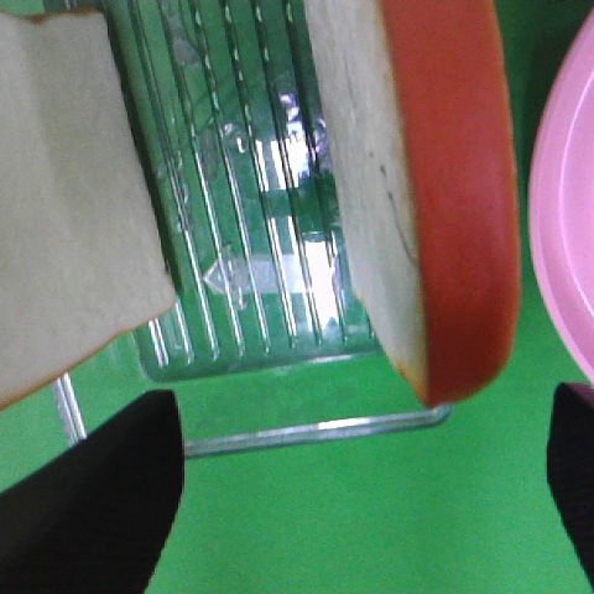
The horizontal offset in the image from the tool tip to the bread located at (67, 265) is 3.4 inches to the left.
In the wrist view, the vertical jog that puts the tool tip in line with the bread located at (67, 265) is 0.4 inches up.
